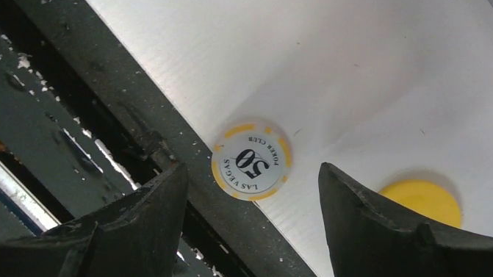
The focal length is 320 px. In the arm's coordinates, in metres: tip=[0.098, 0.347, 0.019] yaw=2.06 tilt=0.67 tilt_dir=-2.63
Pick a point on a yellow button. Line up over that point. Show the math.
Yellow button: at (419, 195)
Where the gripper would land: (254, 159)
Gap right in the image ≈ 0.085 m
Gap up in the image ≈ -0.017 m
Image right, in the arm's axes = (cos(yaw), sin(yaw)) = (cos(2.06), sin(2.06)) = (-0.470, 0.883)
Image up, in the arm's axes = (-sin(yaw), cos(yaw)) = (-0.883, -0.470)
Move = gap right * image right + gap up * image up = 0.085 * (-0.470, 0.883) + (-0.017) * (-0.883, -0.470) = (-0.025, 0.083) m
New position = tip + move = (0.098, 0.347) + (-0.025, 0.083) = (0.073, 0.430) m
Distance to move = sqrt((-0.025)^2 + 0.083^2) = 0.087 m
Lined up to begin with (within 0.02 m)? 0.087 >= 0.02, so no
